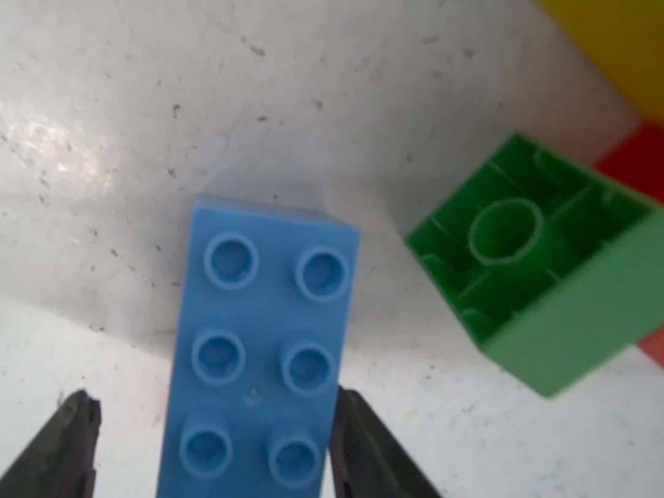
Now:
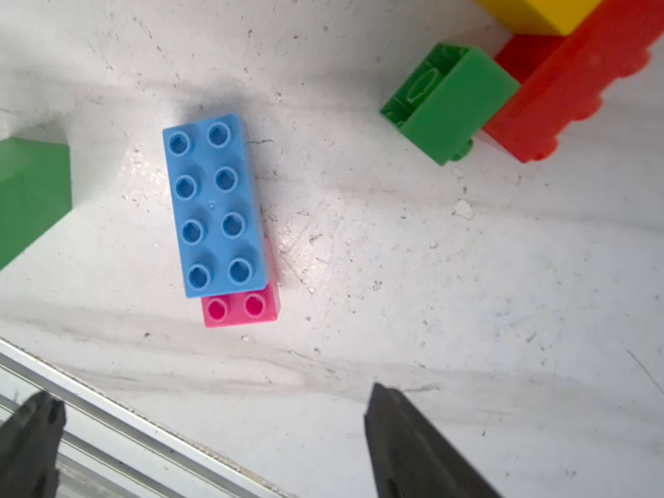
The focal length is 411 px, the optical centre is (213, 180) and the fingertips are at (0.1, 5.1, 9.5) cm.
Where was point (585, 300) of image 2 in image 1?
[658, 457]
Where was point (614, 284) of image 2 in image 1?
out of view
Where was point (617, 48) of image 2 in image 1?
out of view
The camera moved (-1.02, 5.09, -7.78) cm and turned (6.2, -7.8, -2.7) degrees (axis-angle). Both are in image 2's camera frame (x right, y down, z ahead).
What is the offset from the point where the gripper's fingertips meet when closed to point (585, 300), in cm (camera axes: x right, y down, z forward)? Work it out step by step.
Match in image 1: (658, 457)
Lens distortion: small
With the camera's turn undone = (658, 457) rotated by (-6.2, 7.8, 2.7) degrees = (840, 622)
Disparity in y = 622 − 300 = 322 px
Pixels from centre = 622 − 180 = 442 px
Depth = (focal length × move down − pixels from centre × move ahead) / disparity = (411 × 5.09 − 442 × (-7.78)) / 322 = (2091.99 − (-3438.76)) / 322 = 5530.75 / 322 = 17.2 cm
Right of the camera ≈ 15.6 cm
Down from the camera ≈ 4.7 cm
Offset = (right, down, depth) − fingertips = (15.6, 4.7, 17.2) − (0.1, 5.1, 9.5) = (15.5, -0.4, 7.7) cm
Between the fingers? no
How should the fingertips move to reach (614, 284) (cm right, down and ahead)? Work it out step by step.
Match in image 1: out of view, so can't triangulate
Depth by eye ≈ 17.1 cm
Right of the camera ≈ 16.8 cm
Down from the camera ≈ 4.0 cm
Offset = (right, down, depth) − fingertips = (16.8, 4.0, 17.1) − (0.1, 5.1, 9.5) = (16.7, -1.1, 7.6) cm
Between the fingers? no
